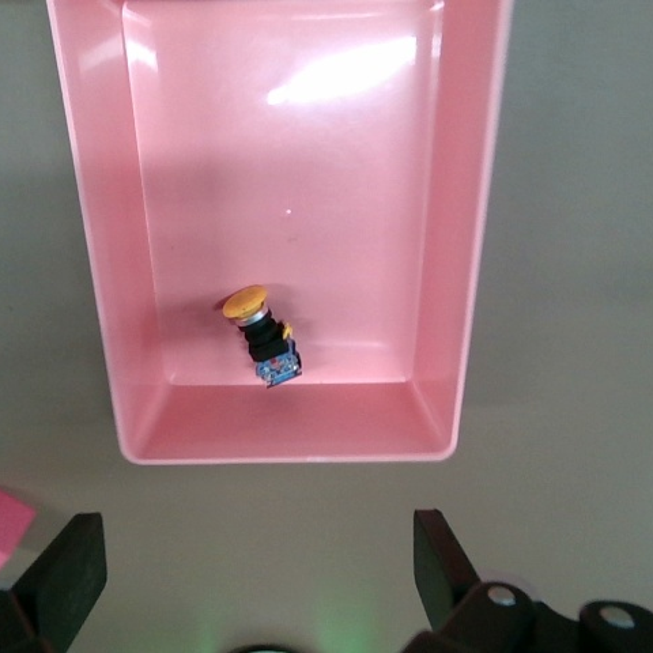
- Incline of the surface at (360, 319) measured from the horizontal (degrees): 1°
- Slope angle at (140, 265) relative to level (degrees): 85°
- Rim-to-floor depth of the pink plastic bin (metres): 0.10 m
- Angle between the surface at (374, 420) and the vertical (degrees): 4°
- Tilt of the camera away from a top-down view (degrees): 23°
